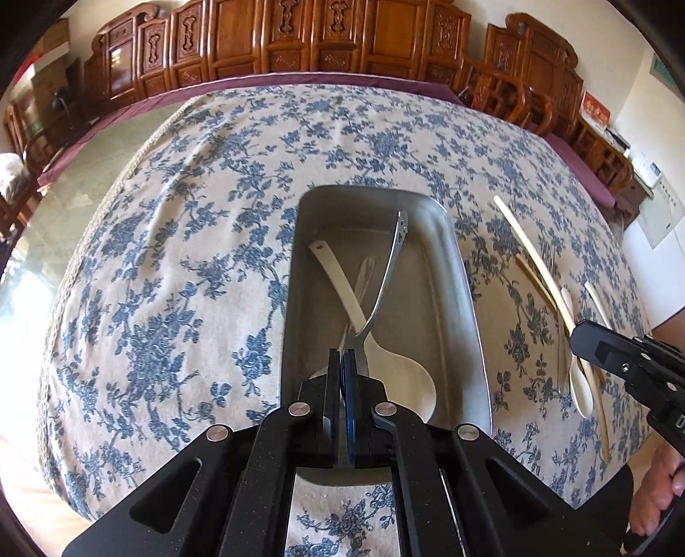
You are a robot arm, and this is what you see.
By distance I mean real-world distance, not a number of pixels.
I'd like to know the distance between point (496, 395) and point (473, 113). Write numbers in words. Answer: sixty-four centimetres
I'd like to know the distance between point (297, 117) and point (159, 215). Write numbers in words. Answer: twenty-eight centimetres
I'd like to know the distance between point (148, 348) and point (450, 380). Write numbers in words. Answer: twenty-five centimetres
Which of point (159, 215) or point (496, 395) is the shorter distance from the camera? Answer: point (496, 395)
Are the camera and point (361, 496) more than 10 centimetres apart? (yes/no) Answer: yes
